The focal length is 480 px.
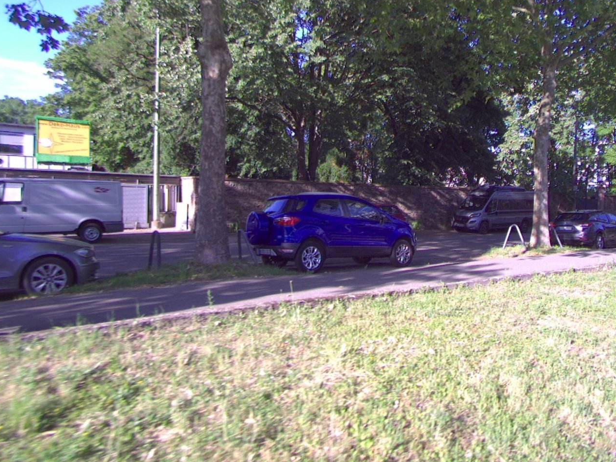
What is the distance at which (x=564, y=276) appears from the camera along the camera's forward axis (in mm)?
8024

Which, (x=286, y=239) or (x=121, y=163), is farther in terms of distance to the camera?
(x=121, y=163)

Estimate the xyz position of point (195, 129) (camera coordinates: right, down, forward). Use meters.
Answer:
(-5.64, -4.96, 24.71)

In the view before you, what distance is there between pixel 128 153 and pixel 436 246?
98.1 ft

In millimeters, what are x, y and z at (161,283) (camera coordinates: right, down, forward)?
(-2225, 765, 7705)

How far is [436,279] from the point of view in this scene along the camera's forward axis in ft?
26.1

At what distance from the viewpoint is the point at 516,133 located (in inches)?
2129

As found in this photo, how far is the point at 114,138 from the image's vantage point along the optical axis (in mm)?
36907

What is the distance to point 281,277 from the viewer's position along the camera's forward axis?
27.1 feet

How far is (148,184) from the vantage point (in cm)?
2129

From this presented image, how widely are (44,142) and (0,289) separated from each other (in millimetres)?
17037

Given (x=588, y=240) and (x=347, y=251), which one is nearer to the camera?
(x=347, y=251)

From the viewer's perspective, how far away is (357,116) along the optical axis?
36.5m

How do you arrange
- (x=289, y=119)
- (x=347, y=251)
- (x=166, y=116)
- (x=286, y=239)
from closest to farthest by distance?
1. (x=286, y=239)
2. (x=347, y=251)
3. (x=166, y=116)
4. (x=289, y=119)

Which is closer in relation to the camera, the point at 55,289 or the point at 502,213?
the point at 55,289

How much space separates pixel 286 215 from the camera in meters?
9.70

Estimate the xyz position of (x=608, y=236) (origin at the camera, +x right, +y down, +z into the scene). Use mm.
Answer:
(10544, 197, 16032)

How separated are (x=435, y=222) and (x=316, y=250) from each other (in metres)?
19.3

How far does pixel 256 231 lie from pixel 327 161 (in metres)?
22.6

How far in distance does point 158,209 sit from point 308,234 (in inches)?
528

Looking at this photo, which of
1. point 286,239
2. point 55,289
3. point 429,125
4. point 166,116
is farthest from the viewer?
point 429,125

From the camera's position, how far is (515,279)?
7602 millimetres

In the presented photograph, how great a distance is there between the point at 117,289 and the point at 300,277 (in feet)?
9.26
